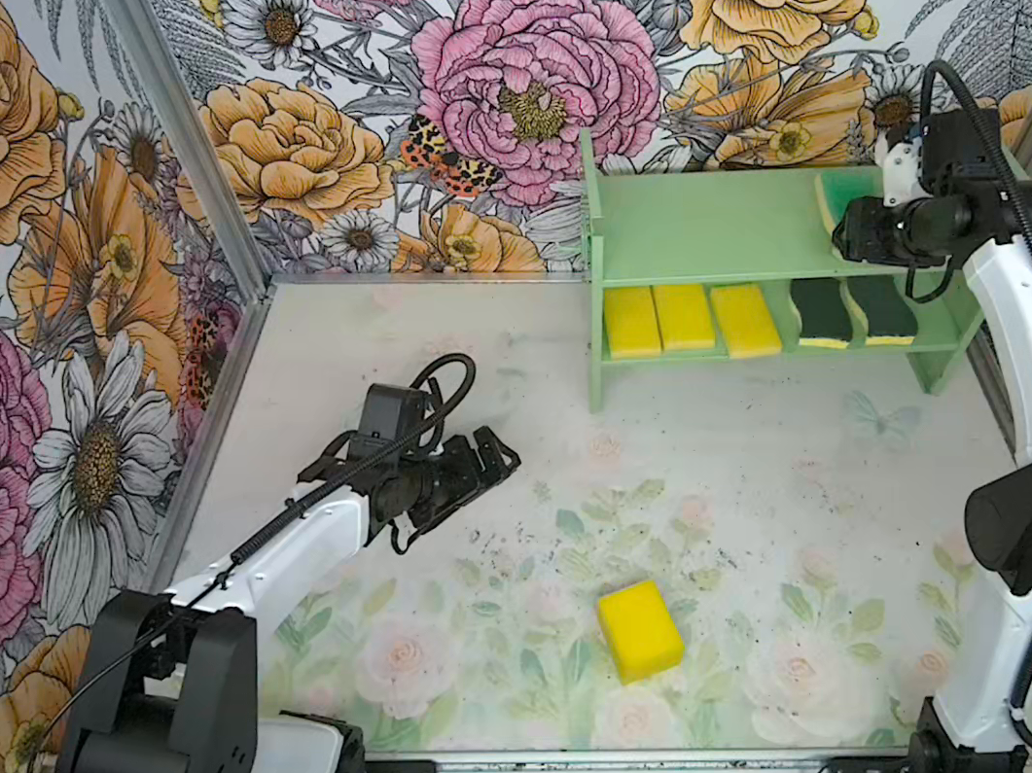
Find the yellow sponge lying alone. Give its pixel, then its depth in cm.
(644, 639), 82.3 cm
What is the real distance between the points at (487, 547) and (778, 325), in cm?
48.0
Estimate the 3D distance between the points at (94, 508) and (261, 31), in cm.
62.5
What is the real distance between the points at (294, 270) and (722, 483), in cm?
81.4
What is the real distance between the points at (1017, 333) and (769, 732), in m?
0.508
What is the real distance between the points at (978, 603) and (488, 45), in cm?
84.5
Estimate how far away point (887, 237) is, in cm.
75.4
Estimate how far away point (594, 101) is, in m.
1.044
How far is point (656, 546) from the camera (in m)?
0.935
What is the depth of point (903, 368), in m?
1.136
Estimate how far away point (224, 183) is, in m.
1.129
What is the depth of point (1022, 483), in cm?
52.5
